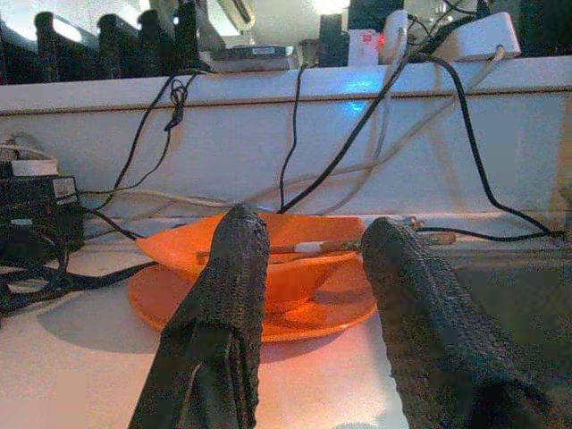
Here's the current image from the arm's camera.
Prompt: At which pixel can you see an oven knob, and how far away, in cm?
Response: I can't see the oven knob here.

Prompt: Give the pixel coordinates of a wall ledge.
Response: (268, 89)

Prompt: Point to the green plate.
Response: I can't answer that: there isn't a green plate in the photo.

